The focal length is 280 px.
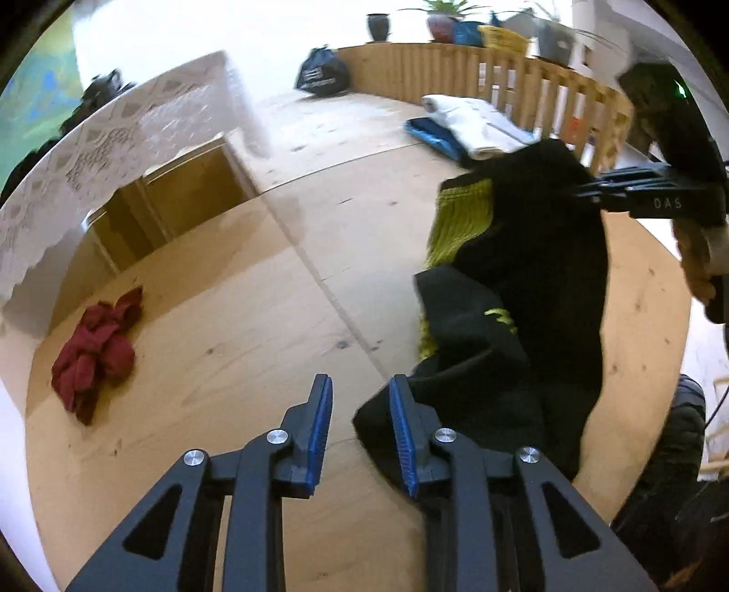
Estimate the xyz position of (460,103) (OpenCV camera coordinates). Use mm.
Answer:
(233, -473, 491)

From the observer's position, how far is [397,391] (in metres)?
0.105

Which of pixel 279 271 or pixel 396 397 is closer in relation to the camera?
pixel 396 397

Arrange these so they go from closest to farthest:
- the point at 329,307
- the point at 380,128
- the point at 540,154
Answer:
1. the point at 540,154
2. the point at 329,307
3. the point at 380,128

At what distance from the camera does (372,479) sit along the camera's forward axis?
0.189 m

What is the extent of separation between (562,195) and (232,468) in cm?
23.2

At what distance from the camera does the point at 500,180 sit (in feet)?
0.546

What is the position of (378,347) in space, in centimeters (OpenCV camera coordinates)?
(1.8, 3.7, 25.9)

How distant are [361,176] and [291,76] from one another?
1355mm

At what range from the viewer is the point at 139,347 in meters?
0.281

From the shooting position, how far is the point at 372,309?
286 mm

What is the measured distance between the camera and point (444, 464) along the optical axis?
6.9cm

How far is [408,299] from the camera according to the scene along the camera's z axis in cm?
29.0

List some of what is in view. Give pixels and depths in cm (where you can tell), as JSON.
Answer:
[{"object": "crumpled dark red cloth", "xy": [96, 351]}, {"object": "round wooden table", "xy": [255, 319], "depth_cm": 29.3}, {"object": "wooden railing", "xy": [524, 78]}, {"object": "lace-covered table", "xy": [114, 150]}]

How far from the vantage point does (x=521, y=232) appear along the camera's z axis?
0.557ft

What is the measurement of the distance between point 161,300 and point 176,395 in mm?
160

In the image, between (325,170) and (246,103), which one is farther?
(325,170)

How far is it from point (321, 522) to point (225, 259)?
342mm
